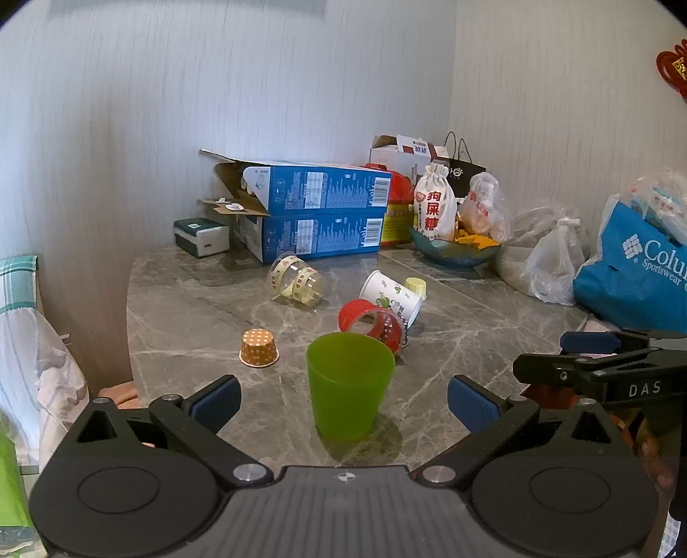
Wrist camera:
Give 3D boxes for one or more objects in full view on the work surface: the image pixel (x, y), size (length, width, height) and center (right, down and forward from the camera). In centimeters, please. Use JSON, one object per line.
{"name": "green plastic cup", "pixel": [350, 374], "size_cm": [7.3, 6.3, 8.2], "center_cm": [0.3, 10.4, 27.9]}

